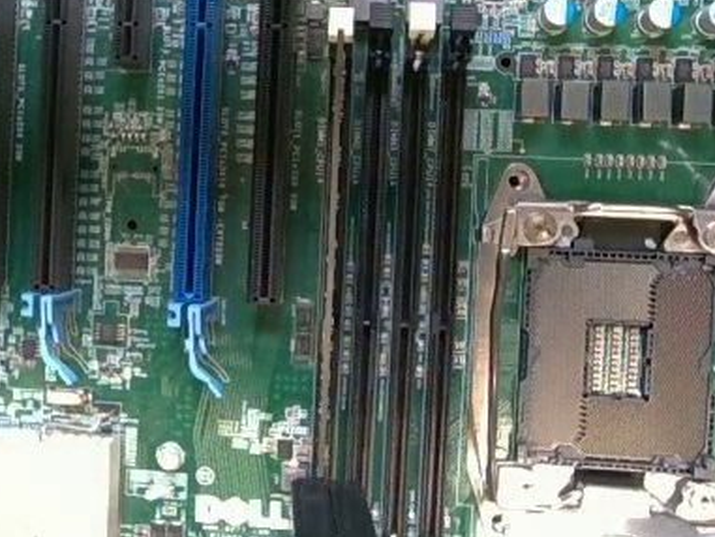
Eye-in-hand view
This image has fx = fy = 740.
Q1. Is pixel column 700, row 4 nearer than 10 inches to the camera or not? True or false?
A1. true

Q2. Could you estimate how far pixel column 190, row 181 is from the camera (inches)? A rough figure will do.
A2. about 8 inches

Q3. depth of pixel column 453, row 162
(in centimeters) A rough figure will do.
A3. about 20 centimeters

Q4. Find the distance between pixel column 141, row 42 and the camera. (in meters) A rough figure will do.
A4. about 0.20 meters

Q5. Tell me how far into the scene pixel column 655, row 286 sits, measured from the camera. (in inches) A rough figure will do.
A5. about 8 inches

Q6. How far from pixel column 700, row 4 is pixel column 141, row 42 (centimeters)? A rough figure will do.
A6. about 15 centimeters

